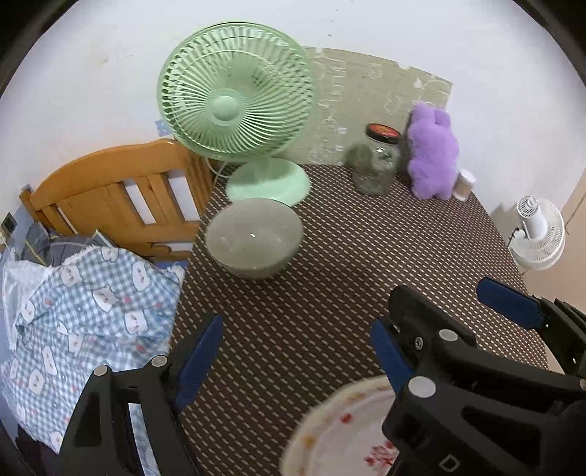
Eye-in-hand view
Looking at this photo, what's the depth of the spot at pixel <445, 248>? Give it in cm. 36.1
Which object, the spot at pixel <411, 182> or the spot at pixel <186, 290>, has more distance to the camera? spot at pixel <411, 182>
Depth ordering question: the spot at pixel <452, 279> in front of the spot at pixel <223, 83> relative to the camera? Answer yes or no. No.
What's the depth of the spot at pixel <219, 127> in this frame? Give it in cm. 23.5
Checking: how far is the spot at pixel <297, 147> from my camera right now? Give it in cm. 47.8
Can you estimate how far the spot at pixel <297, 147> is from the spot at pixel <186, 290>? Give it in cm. 38.6
